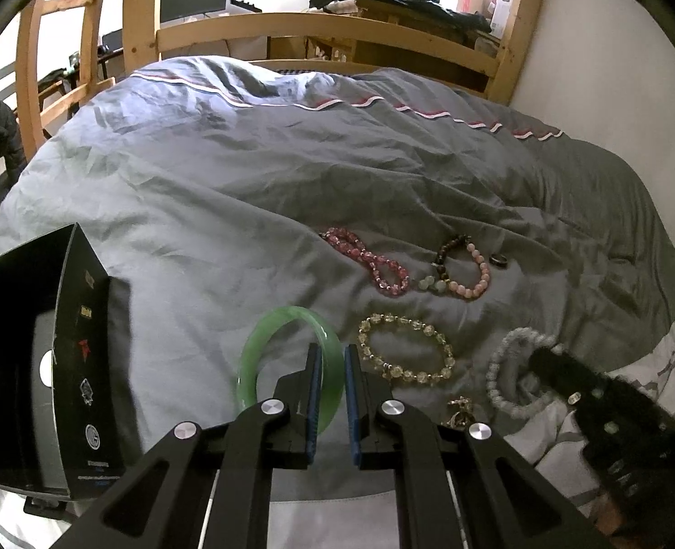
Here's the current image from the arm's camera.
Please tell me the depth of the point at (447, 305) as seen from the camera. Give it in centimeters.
~20.3 cm
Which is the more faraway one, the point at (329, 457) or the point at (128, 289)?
The point at (128, 289)
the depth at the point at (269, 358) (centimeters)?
~16.4 cm
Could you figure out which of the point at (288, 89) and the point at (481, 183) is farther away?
The point at (288, 89)
